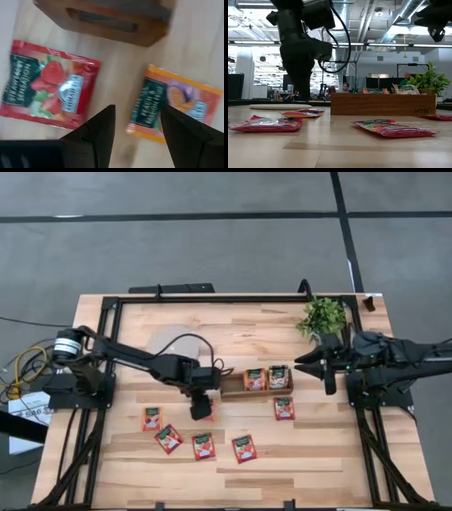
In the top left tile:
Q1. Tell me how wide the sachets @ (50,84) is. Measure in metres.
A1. 0.071 m

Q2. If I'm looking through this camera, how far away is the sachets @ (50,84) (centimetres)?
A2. 12.8 cm

